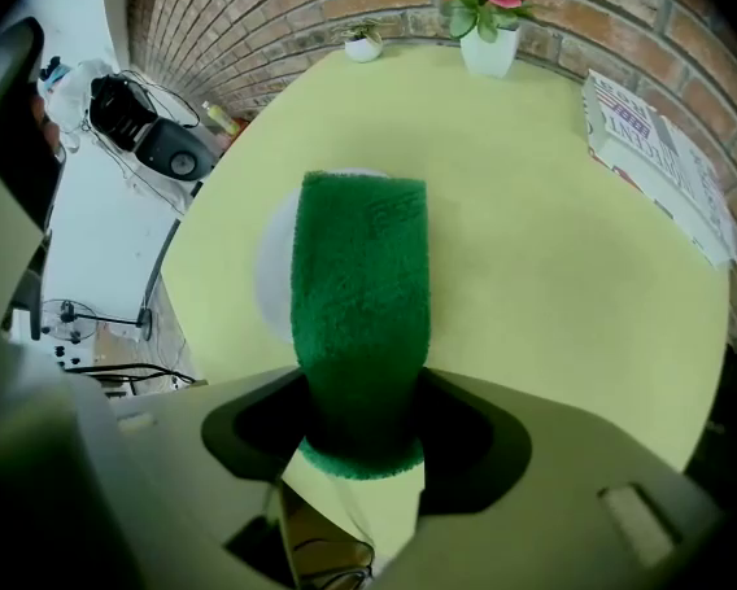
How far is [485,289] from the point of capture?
12.3 cm

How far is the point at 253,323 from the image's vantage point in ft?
0.572

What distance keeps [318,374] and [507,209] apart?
0.544 feet

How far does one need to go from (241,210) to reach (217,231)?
0.168 ft

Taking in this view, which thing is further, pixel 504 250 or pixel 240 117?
pixel 240 117

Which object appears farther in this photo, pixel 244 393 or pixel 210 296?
pixel 210 296

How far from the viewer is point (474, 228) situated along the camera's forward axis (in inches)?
5.09

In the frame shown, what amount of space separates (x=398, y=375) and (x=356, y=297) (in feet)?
0.118

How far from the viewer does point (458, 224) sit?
0.133 m

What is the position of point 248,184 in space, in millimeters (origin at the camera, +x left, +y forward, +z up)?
(161, 213, 145)

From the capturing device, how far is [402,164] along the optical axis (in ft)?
0.500

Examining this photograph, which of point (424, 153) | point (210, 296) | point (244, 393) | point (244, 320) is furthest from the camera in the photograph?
point (210, 296)

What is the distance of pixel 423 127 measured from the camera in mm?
152

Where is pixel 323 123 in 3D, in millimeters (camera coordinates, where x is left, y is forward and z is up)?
(57, 192, 217)

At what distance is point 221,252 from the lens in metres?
0.207

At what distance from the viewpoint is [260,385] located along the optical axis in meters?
0.066

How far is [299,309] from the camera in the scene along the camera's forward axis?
0.237 ft

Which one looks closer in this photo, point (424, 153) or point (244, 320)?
point (424, 153)

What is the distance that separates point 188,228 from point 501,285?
426 mm

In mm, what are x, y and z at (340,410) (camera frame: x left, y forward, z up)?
(11, 76, -48)

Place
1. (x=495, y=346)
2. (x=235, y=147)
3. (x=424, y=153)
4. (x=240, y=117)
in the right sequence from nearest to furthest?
(x=495, y=346) → (x=424, y=153) → (x=235, y=147) → (x=240, y=117)

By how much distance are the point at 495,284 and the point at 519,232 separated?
0.149ft

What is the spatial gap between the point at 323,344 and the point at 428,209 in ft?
0.416
